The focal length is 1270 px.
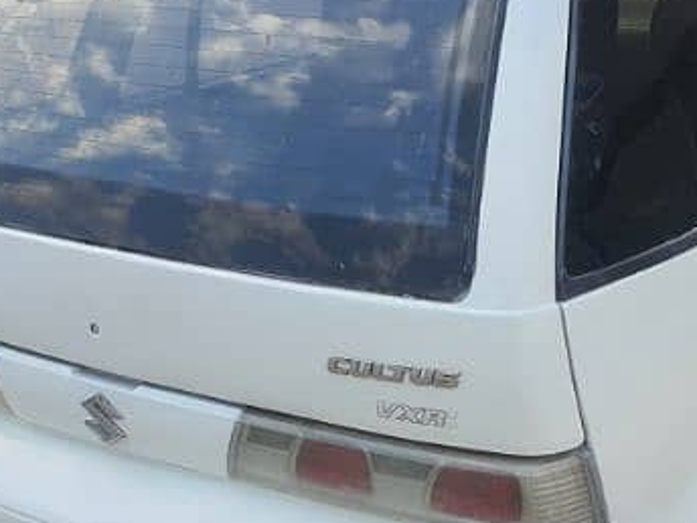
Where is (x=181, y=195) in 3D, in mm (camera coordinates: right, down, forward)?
(-285, -111, 2235)

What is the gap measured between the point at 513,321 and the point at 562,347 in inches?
3.5

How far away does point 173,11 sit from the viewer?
98.1 inches

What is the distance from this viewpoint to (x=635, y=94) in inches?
85.2

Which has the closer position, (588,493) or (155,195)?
(588,493)

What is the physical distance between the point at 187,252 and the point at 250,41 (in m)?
0.43

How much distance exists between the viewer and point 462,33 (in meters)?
2.08

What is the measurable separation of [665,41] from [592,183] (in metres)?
0.40

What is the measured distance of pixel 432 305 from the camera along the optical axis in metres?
1.91

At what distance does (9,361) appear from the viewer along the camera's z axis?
7.98ft

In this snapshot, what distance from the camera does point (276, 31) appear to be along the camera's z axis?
232cm

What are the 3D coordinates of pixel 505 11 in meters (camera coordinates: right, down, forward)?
(0.25, -0.40, 2.05)

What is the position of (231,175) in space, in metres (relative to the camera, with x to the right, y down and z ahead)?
(-0.20, -0.14, 2.21)

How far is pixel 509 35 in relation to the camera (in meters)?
2.03

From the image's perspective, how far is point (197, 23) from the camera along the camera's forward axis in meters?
2.44

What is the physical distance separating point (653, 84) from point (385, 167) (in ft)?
1.69

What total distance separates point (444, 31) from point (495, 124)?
213 mm

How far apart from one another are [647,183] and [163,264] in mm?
828

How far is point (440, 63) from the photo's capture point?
2085 millimetres
